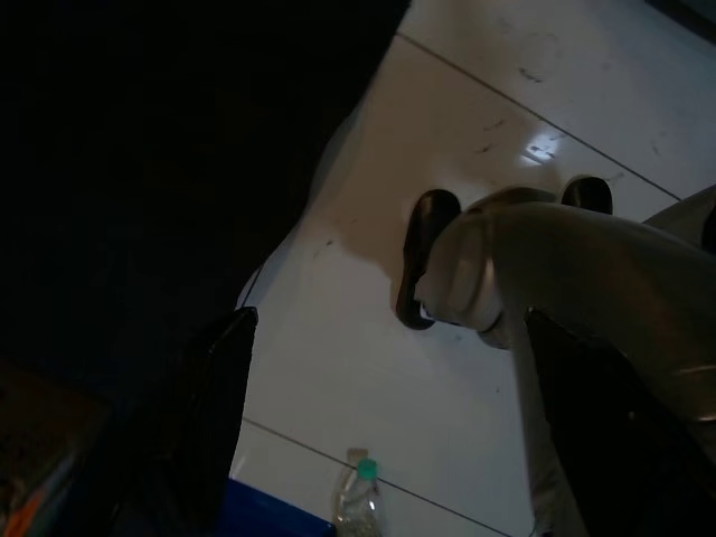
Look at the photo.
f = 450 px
- lens-to-spot at pixel [316, 263] distance: 0.617 m.
- real distance the spot at pixel [316, 263] to the spot at pixel [244, 267]: 0.096 m.
- measured depth of the spot at pixel [352, 340]: 0.639 m.
- distance from camera to the spot at pixel [454, 160]: 0.609 m.
